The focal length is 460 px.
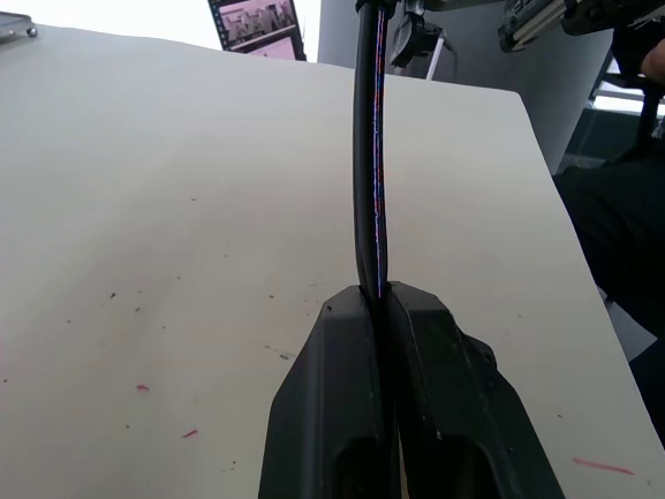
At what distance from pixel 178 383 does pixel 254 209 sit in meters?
0.135

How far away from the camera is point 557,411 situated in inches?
7.74

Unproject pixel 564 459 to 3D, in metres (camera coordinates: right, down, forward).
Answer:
(0.093, 0.084, 0.179)

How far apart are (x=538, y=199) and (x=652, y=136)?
77.3 cm

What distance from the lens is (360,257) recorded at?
96 millimetres

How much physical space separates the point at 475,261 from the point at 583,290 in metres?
0.065

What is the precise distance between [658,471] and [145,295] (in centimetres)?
23.6

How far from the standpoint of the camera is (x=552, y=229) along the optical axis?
0.316 meters

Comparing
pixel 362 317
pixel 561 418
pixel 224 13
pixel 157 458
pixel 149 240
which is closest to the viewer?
pixel 362 317

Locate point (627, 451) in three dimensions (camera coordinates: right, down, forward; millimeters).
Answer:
(122, 83, 184)

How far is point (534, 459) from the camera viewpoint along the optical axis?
0.058m

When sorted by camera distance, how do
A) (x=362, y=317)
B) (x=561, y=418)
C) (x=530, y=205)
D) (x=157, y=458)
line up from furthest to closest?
(x=530, y=205) → (x=561, y=418) → (x=157, y=458) → (x=362, y=317)

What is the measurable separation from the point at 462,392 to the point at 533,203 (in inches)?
12.46

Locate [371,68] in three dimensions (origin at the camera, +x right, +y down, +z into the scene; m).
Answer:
(0.009, -0.040, 0.101)

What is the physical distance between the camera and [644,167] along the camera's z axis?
0.847 meters

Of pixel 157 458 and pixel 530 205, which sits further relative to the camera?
pixel 530 205

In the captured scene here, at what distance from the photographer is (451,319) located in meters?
0.075

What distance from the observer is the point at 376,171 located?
0.098 metres

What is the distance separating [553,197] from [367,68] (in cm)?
30.2

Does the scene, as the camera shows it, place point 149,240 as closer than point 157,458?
No

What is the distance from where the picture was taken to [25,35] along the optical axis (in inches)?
21.56

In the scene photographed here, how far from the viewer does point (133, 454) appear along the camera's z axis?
0.161 meters

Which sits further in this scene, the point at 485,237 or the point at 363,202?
the point at 485,237
